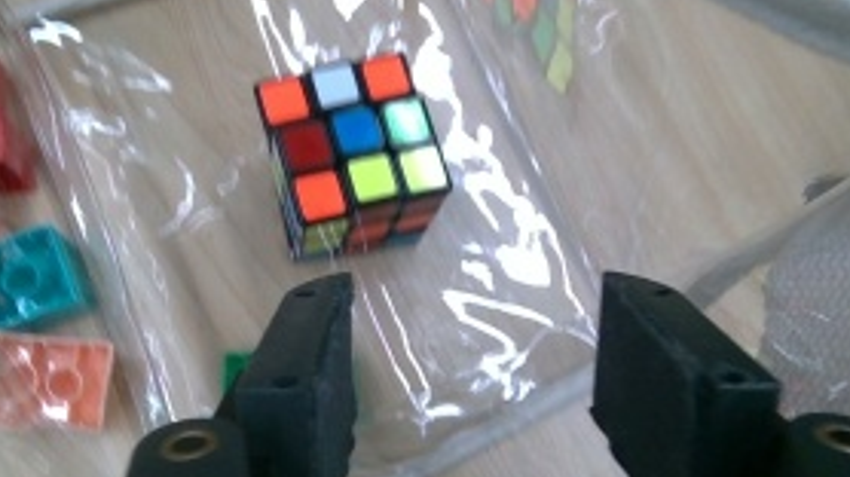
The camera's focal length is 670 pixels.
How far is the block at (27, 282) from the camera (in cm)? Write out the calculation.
Real size ≈ 3.3 cm
Endpoints: (12, 237), (41, 324)
Apparent size = √((41 - 12)² + (324 - 237)²) = 92 px
Depth = focal length × real size / apparent size = 670 × 3.3 / 92 = 24.0 cm
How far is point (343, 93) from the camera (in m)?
0.232
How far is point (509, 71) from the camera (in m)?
0.312
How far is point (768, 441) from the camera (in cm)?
7.1
